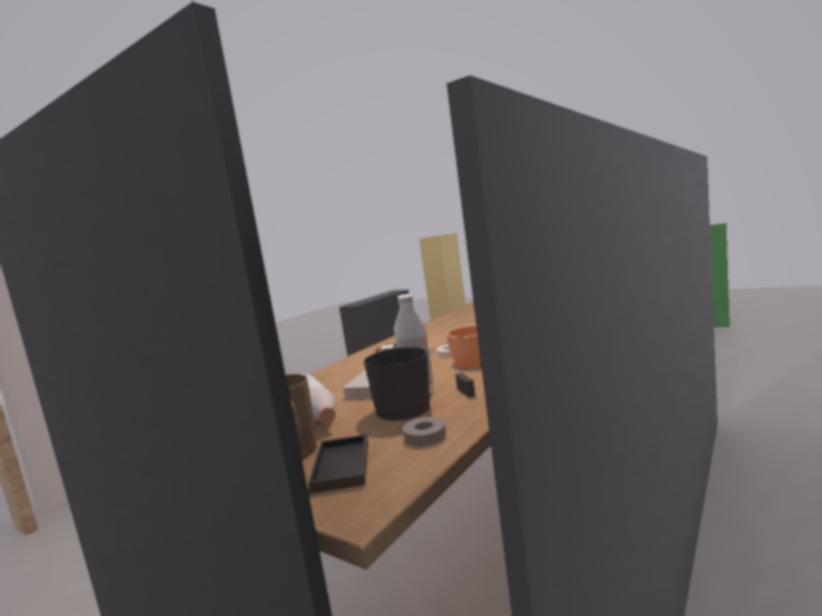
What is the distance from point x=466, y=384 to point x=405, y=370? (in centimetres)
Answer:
14.6 centimetres
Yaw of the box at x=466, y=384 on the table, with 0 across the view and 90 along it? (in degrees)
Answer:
73 deg
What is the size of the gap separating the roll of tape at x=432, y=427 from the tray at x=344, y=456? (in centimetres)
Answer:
6.0 centimetres
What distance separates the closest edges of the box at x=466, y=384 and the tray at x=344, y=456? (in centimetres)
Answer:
23.1 centimetres
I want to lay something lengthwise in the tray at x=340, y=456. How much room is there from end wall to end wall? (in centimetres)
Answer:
12.8 centimetres
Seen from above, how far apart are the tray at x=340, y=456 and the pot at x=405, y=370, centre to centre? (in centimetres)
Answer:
21.8 centimetres
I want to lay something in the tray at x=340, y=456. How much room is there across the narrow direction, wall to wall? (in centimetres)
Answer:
6.9 centimetres
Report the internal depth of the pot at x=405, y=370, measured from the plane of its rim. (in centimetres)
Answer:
10.5 centimetres
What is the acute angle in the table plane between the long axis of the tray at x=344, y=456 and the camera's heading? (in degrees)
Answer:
2 deg
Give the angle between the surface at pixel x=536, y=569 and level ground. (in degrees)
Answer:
90 deg
